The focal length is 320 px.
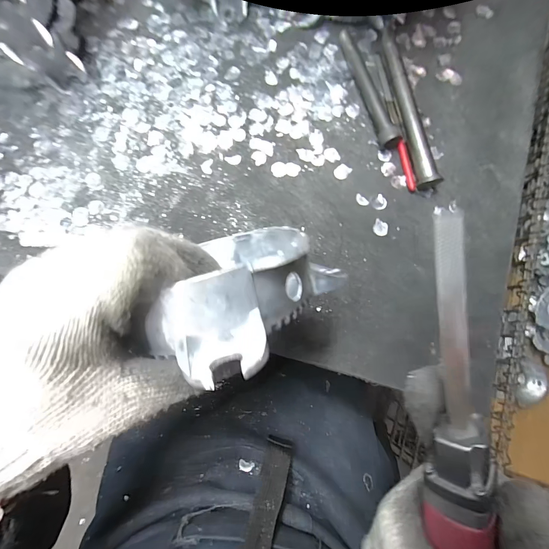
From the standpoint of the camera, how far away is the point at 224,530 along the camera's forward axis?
0.882ft

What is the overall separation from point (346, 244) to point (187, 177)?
0.185 m

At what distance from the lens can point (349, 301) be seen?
0.321 m

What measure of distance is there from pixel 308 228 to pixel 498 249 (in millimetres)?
197

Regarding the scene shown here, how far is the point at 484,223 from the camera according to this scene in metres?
0.336

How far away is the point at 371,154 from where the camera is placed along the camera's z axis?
0.352 metres

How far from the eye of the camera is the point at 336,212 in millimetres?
341

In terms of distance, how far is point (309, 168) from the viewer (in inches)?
13.70

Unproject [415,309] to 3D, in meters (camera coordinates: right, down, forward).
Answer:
(0.142, 0.035, 0.320)

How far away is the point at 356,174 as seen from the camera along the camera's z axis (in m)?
0.348

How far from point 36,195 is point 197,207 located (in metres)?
0.172

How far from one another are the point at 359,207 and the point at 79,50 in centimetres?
36.9

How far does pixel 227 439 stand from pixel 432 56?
486mm

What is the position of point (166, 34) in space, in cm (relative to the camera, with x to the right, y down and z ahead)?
(-12.8, -28.7, 37.8)

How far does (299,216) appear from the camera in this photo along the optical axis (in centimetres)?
33.7

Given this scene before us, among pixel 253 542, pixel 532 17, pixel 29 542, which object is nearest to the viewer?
pixel 29 542

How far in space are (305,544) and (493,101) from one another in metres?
0.499

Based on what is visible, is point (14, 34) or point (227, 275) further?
point (14, 34)

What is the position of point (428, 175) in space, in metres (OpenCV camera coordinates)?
(0.159, -0.102, 0.328)

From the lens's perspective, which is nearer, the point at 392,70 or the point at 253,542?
the point at 253,542

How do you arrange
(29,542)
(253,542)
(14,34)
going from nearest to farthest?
(29,542), (253,542), (14,34)

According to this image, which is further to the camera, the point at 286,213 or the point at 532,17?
the point at 532,17

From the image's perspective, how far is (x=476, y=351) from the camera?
1.025ft
